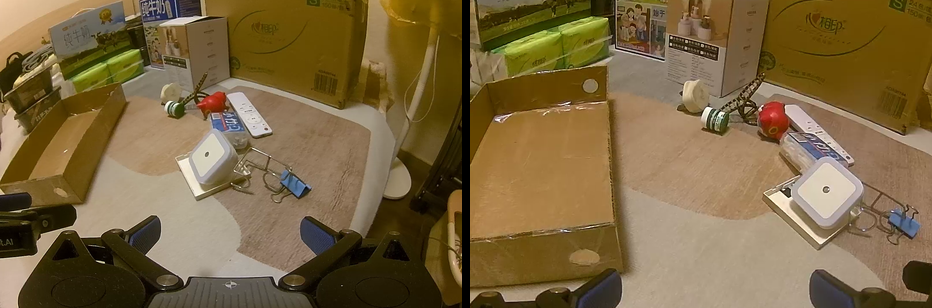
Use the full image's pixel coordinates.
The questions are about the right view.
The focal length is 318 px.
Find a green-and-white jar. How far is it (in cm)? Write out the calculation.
Position in the image: (715, 120)
Endpoints: (701, 116), (728, 125)
Span in pixels = √((728 - 701)² + (125 - 116)²) = 28 px
Actual span ≈ 4.0 cm
Depth = focal length · actual span / span in pixels = 318 · 4.0 / 28 = 45.4 cm
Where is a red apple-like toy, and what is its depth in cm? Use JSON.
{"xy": [773, 120], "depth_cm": 42.6}
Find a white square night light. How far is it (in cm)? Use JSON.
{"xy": [827, 191], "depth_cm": 31.9}
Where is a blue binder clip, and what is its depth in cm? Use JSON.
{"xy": [903, 222], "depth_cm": 33.8}
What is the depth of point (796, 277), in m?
0.283
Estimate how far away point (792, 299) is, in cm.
26.6
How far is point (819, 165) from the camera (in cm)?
33.3
